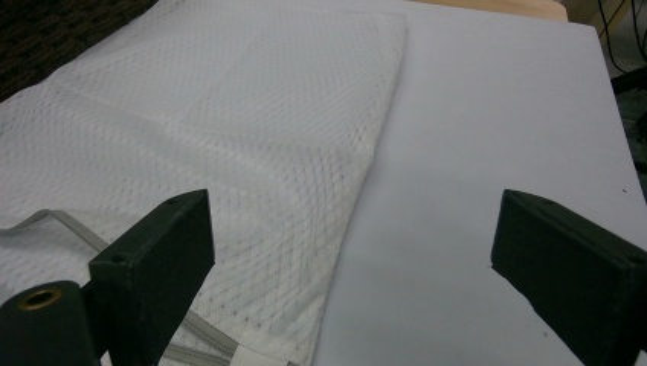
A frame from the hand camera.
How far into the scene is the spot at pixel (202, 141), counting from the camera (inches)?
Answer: roughly 8.8 in
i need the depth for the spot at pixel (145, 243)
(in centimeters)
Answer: roughly 6.8 cm
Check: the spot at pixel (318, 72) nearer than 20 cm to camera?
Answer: no
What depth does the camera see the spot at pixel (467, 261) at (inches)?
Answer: roughly 6.7 in
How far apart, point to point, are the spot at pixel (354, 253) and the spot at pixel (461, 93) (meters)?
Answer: roughly 0.160 m
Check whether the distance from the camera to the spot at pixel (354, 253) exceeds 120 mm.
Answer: yes
